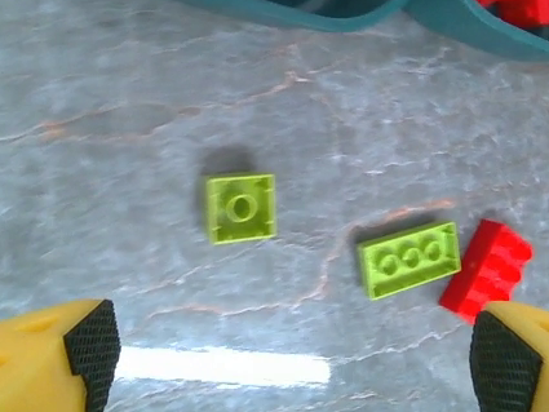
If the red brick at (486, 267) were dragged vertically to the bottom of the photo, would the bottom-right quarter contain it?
yes
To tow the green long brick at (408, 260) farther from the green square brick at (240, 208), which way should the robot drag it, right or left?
right
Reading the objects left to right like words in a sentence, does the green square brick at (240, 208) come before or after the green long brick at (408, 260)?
before
